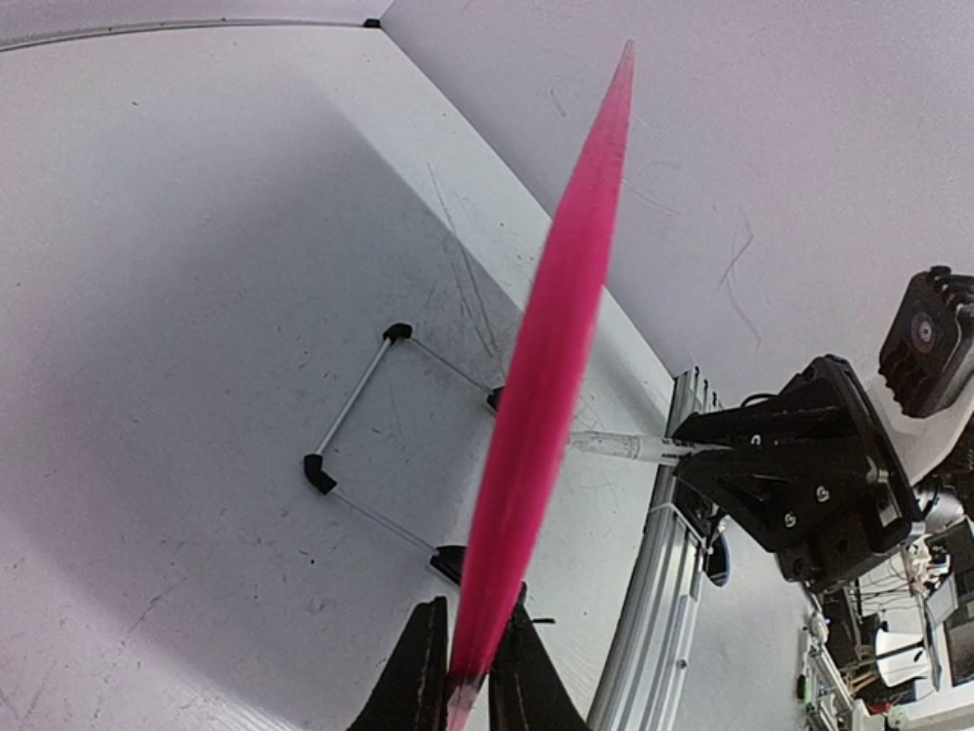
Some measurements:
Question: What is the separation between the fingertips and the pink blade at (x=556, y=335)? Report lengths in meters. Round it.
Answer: 0.08 meters

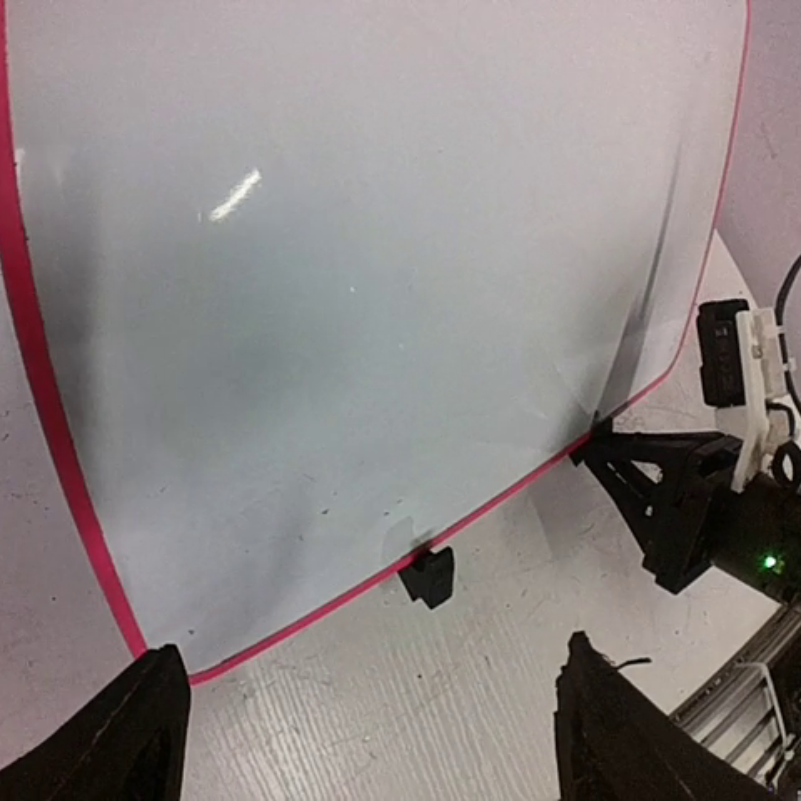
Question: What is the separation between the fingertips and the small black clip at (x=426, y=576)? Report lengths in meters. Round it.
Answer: 0.16 meters

